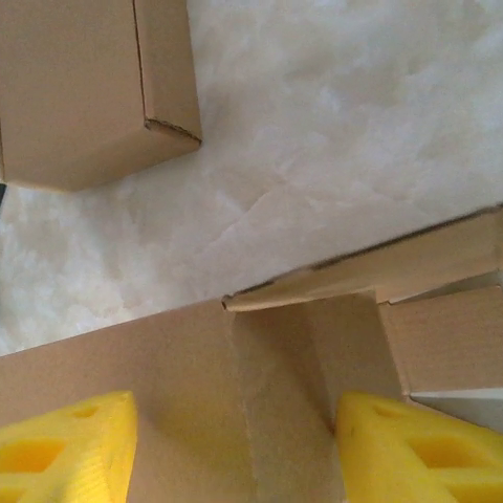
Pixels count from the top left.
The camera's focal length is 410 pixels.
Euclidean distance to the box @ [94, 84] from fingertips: 0.230 m
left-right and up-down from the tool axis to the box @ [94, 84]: 0.086 m to the left; 0.058 m up
